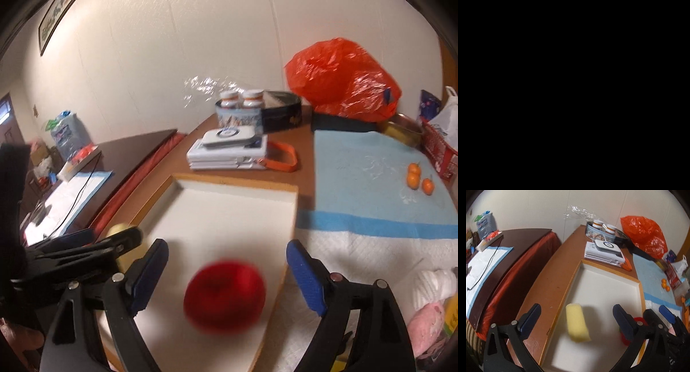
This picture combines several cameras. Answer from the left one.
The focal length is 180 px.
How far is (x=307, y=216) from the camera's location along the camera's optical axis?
221mm

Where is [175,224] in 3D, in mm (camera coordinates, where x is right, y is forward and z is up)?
(-77, 251, -47)

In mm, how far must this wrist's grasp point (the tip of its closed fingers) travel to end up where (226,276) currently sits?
35

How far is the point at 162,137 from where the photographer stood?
2.413ft

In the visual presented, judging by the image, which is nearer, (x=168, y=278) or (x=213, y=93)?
(x=168, y=278)

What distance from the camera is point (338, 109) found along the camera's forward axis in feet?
1.100

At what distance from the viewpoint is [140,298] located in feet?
0.214

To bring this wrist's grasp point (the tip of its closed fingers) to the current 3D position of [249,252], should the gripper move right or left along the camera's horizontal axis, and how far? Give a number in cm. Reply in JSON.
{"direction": "right", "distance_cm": 2.4}

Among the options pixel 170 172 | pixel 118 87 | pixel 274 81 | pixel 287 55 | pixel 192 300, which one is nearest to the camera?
pixel 192 300

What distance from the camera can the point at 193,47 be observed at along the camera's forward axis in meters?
0.512

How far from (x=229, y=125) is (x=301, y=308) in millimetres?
426

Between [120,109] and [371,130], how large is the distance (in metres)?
1.185

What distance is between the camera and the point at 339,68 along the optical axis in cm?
26.4

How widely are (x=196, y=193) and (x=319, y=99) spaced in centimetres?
37.3

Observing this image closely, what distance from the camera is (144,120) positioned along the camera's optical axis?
2.765ft

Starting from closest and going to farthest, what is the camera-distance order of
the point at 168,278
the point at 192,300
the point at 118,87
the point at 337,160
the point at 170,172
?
the point at 192,300 → the point at 168,278 → the point at 337,160 → the point at 170,172 → the point at 118,87

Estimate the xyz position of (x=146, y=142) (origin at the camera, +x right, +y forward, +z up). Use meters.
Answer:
(-0.378, 0.743, 0.240)

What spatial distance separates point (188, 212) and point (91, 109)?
1297 millimetres

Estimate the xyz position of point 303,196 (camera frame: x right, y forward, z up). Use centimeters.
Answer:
(11.4, 25.0, -0.4)

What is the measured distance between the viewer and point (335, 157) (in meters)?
0.304

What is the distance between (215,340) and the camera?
0.419 feet

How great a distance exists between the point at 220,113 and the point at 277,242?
37.7 cm

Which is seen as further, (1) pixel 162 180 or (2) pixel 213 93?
(2) pixel 213 93

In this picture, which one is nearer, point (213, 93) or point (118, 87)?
point (213, 93)

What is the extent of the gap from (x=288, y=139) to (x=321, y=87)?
15.9cm

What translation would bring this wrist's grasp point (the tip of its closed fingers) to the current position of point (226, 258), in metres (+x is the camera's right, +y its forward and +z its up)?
(-0.002, 0.069, -0.040)

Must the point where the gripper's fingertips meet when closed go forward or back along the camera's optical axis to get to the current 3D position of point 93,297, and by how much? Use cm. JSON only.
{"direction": "back", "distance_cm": 7.4}
